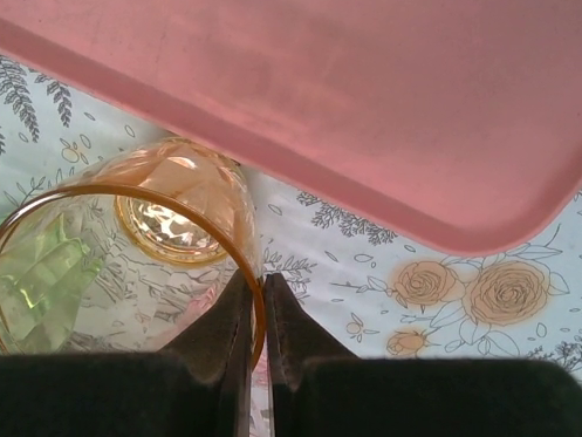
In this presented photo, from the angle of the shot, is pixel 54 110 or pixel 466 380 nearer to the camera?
pixel 466 380

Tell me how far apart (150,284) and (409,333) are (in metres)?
0.14

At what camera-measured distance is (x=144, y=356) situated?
34 millimetres

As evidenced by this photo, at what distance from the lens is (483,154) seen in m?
0.20

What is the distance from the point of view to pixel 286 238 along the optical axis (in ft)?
0.73

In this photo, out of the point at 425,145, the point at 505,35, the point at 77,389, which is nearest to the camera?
the point at 77,389

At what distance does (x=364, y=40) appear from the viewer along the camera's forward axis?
17.6 centimetres

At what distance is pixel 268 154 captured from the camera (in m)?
0.20

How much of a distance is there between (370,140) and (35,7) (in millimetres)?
143

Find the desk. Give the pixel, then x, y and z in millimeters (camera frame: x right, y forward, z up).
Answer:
(498, 282), at (101, 229, -31)

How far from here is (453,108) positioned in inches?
7.37

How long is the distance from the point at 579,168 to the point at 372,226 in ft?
0.28

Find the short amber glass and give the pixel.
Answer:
[170,224]

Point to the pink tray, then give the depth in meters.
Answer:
(299, 60), 0.180 meters

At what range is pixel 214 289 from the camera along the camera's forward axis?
23.0cm

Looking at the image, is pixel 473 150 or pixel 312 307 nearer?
pixel 473 150

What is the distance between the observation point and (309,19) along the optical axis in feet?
0.57

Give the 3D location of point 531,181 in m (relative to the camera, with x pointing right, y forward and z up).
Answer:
(0.101, 0.199, 0.016)

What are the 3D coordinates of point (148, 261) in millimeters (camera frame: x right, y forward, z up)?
(-70, 222, -21)

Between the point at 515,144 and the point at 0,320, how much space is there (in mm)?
199
